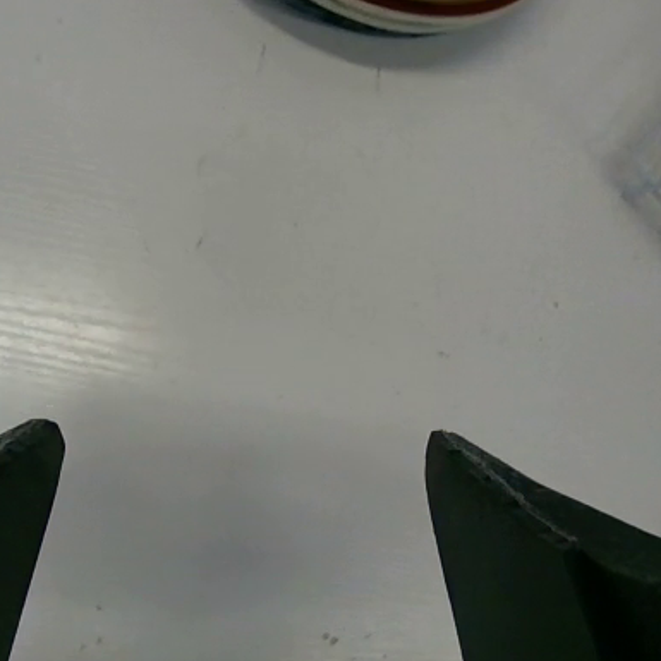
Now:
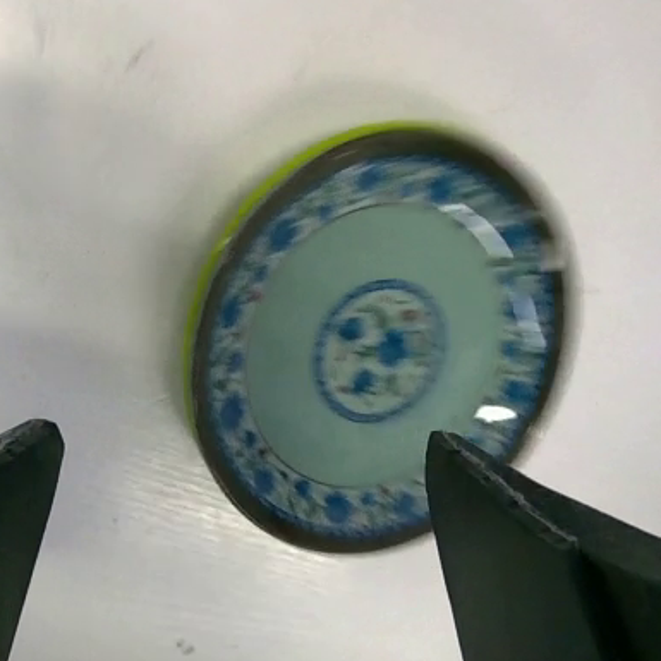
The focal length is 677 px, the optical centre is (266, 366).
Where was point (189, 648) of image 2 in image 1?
[334, 639]
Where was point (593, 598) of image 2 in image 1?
on the gripper
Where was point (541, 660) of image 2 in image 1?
on the gripper
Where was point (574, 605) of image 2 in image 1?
on the gripper
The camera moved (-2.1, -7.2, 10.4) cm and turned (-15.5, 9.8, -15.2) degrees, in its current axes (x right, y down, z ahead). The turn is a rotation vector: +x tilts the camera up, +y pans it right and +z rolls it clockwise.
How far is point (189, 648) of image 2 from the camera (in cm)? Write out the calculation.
Match in image 1: (334, 639)
Lens distortion: small
Without the rotation = (334, 639) rotated by (15.5, -9.8, 15.2) degrees = (172, 438)
Disparity in y = 438 - 648 = -210 px
Pixels from centre = 438 - 366 = 72 px
Depth = (focal length * move down - pixels from centre * move ahead) / disparity = (677 * (-7.2) - 72 * 10.4) / (-210) = (-4874.4 - 748.8) / (-210) = -5623.2 / (-210) = 26.8 cm
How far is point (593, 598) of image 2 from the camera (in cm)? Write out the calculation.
Match in image 1: it moves with the camera, so can't triangulate
Depth ≈ 7.3 cm
